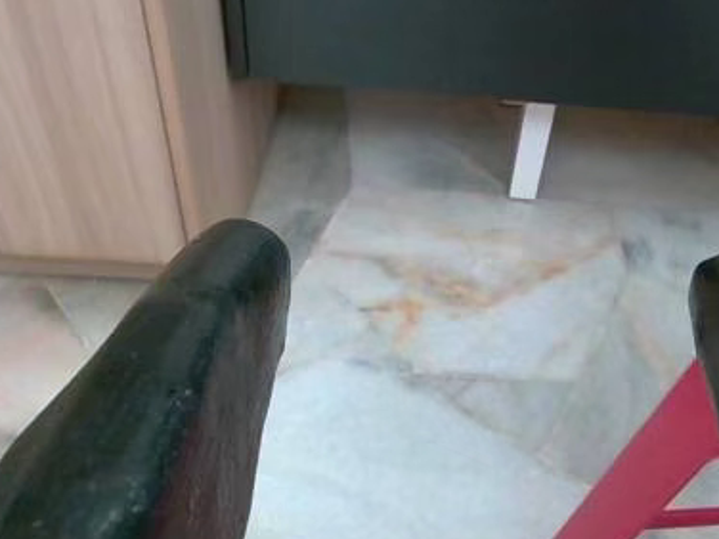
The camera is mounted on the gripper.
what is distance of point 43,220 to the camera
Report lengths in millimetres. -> 792 millimetres
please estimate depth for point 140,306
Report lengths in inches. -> 3.2 inches
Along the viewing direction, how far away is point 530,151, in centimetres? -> 98.5 centimetres
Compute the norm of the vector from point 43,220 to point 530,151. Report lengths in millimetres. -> 574 millimetres
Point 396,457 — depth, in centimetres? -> 77.1 centimetres
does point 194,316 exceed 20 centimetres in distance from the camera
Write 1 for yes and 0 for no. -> 0
